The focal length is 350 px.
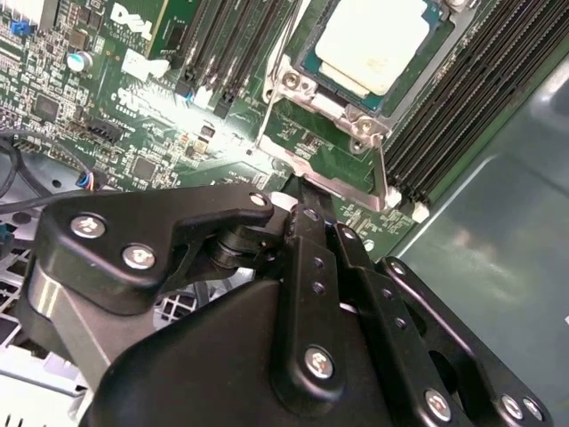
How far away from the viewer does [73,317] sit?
6.4 cm

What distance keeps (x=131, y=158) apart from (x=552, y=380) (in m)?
0.217

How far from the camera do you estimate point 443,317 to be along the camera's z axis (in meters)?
0.104

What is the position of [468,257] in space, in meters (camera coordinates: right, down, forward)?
(0.094, 0.023, 0.178)

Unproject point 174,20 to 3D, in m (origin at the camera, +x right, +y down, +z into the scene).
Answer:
(-0.046, -0.081, 0.149)

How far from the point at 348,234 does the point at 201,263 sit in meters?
0.055

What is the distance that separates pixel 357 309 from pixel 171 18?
5.32 inches

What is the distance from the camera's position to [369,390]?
0.071 metres

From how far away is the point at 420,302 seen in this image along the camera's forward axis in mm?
107

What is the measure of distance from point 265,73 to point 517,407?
0.165 m

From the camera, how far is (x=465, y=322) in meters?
0.161

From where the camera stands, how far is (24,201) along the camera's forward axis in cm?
19.7

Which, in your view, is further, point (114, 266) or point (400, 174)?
point (400, 174)

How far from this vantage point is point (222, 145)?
19.9 cm

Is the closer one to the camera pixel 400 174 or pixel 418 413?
pixel 418 413

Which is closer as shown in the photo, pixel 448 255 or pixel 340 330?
pixel 340 330

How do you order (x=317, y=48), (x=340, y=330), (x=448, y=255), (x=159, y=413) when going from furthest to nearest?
(x=448, y=255)
(x=317, y=48)
(x=340, y=330)
(x=159, y=413)

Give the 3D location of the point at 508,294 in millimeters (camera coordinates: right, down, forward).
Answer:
(96, 35, 148)

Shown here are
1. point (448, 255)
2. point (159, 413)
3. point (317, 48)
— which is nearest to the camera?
point (159, 413)

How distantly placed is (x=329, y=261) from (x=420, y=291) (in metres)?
0.036

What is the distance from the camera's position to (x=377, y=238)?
231 millimetres

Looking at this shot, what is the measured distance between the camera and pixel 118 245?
0.069m

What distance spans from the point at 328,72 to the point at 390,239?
11.5 cm
